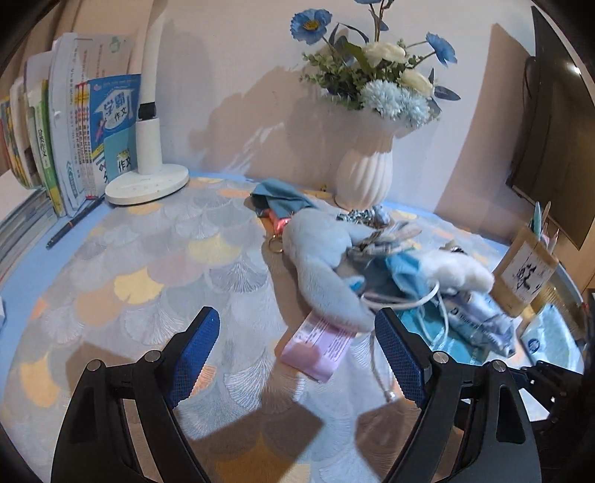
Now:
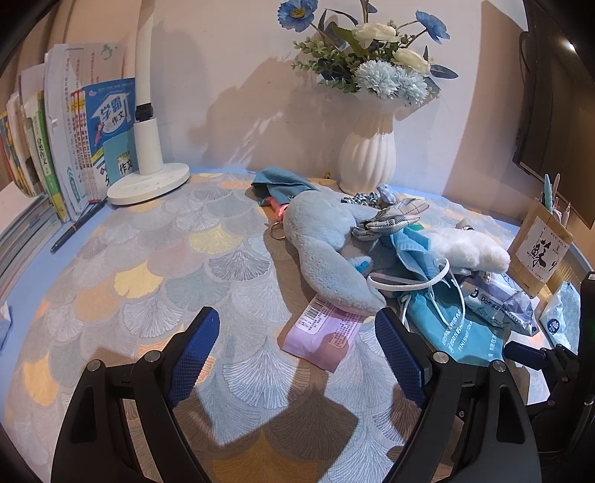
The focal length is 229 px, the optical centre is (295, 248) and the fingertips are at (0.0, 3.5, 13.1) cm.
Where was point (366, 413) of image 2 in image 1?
[354, 420]
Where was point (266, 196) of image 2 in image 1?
[265, 207]
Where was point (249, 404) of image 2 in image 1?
[249, 409]
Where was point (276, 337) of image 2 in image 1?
[273, 348]
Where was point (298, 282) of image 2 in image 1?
[294, 297]
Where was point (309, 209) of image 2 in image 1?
[309, 228]
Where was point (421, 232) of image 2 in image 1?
[412, 253]
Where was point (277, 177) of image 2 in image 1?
[277, 190]
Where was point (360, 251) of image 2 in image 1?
[355, 271]
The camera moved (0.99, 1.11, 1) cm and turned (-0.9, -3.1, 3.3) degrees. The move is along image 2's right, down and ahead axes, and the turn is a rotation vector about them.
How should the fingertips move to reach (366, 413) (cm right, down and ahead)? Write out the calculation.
In image 1: (354, 420)
Lens distortion: too large to triangulate
Depth ≈ 11.1 cm
Right of the camera ≈ 4.5 cm
Down from the camera ≈ 10.4 cm
From the fingertips = (right, down, depth) − fingertips = (4.5, 10.4, 11.1) − (0.0, 3.5, 13.1) = (4.5, 6.9, -2.0) cm
Between the fingers? no
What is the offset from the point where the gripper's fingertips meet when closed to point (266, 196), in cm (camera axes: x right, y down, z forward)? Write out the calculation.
In image 1: (265, 207)
Lens distortion: small
Without the rotation = (265, 207) rotated by (0.9, 3.1, -3.3) degrees = (275, 205)
Disparity in x = 275 − 266 = 9 px, too small to triangulate
Depth ≈ 28.9 cm
Right of the camera = (x − centre x) × depth / focal length = (266 − 295) × 28.9 / 229 = -3.7 cm
Down from the camera = (y − centre y) × depth / focal length = (196 − 248) × 28.9 / 229 = -6.6 cm
From the fingertips = (right, down, depth) − fingertips = (-3.7, -6.6, 28.9) − (0.0, 3.5, 13.1) = (-3.7, -10.1, 15.8) cm
Between the fingers? no
